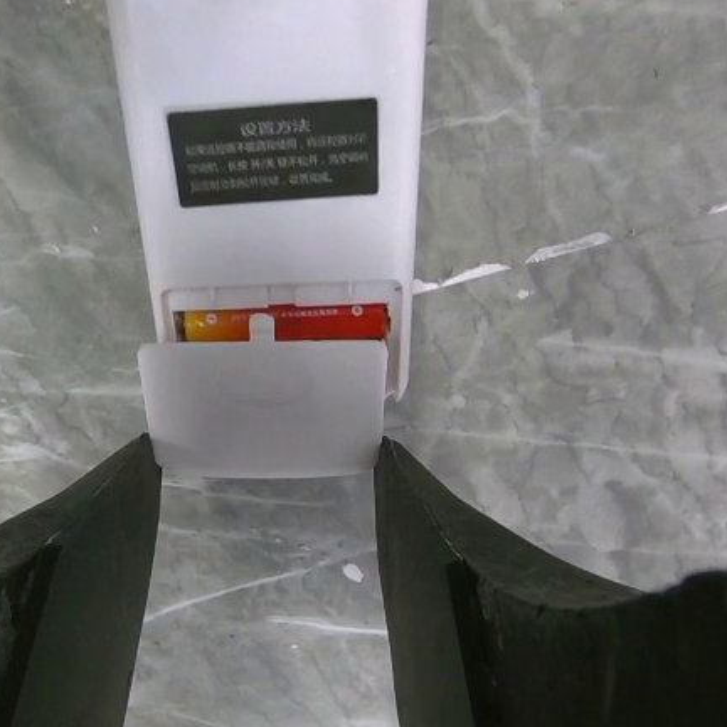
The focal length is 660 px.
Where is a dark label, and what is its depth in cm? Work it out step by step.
Position in the image: (312, 148)
Edge pixels: (174, 160), (377, 146)
Span in pixels = sqrt((377 - 174)^2 + (160 - 146)^2) = 203 px
True span: about 3.7 cm
Depth = focal length * true span / span in pixels = 660 * 3.7 / 203 = 12.0 cm
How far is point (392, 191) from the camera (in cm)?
12.2
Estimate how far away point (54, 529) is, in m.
0.093
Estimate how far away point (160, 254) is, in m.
0.129
